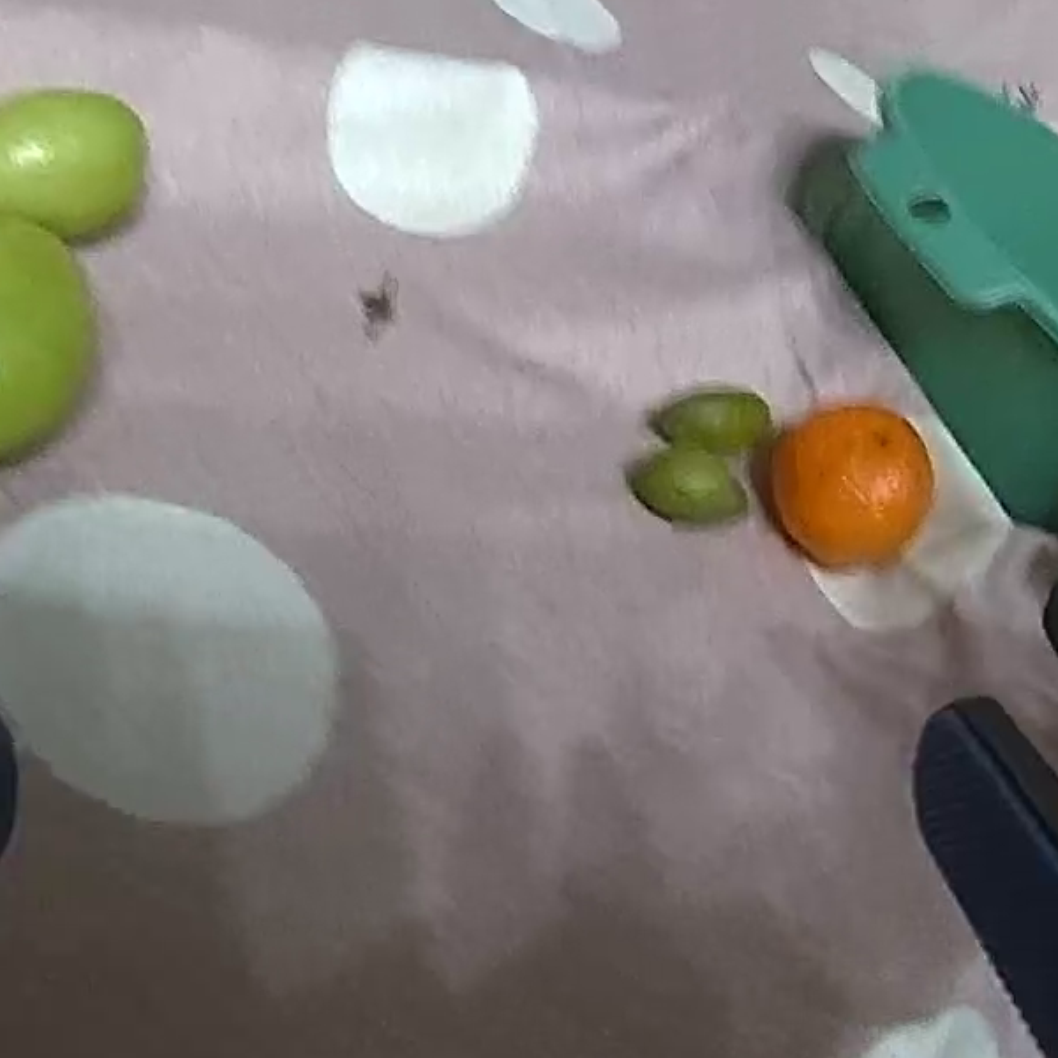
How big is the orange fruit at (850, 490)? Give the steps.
True size ~ 4.1 cm
Edges: (850, 406), (850, 566)
Size in pixels = 566 - 406 = 160 px
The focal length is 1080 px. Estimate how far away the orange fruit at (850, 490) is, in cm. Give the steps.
Distance from the camera = focal length * true size / size in pixels = 1080 * 4.1 / 160 = 27.7 cm
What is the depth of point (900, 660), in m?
0.251
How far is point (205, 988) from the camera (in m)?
0.141
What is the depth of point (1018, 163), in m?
0.411
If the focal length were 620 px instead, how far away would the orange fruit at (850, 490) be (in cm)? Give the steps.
Distance from the camera = focal length * true size / size in pixels = 620 * 4.1 / 160 = 15.9 cm
